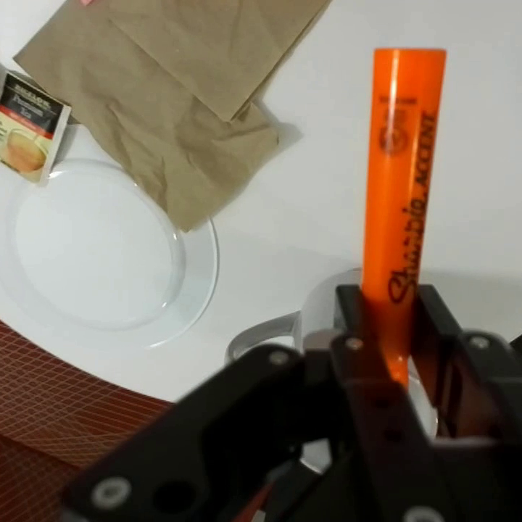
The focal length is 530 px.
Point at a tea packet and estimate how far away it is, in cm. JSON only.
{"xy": [26, 130], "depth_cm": 36.3}
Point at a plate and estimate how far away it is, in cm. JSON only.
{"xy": [98, 250], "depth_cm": 40.5}
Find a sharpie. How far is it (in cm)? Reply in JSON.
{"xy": [403, 174], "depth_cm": 13.3}
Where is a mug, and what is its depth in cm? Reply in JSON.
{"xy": [320, 309], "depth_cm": 34.2}
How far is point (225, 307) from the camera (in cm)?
41.7
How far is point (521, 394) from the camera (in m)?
0.100
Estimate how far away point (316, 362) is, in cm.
12.8
